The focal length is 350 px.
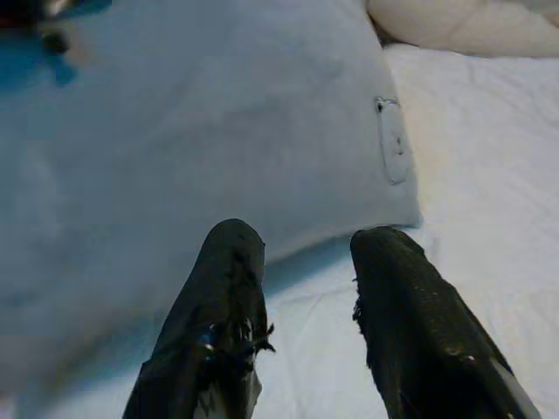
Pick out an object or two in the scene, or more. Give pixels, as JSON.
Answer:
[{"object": "cushion", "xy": [210, 123]}]

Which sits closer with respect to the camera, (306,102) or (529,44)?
(306,102)

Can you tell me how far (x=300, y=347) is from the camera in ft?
0.902

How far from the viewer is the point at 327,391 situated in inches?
9.81

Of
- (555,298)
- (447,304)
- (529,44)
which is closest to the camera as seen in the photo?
(447,304)

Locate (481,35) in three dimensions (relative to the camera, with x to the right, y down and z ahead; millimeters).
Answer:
(523, -441, 903)

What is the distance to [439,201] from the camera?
42.7 cm

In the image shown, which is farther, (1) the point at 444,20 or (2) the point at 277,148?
(1) the point at 444,20

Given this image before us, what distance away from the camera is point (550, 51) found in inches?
34.54

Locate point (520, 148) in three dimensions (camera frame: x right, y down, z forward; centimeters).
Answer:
(36.6, -8.9, 53.2)

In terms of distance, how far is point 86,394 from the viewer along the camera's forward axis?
0.252 m

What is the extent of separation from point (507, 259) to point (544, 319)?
0.069 meters

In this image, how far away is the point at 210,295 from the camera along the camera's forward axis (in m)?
0.066

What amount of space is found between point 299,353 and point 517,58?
3.163 feet

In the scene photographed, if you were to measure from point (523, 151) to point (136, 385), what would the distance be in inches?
24.26

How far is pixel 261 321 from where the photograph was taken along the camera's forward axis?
2.86 inches

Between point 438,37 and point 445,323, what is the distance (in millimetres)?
1068

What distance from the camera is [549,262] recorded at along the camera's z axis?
13.79 inches
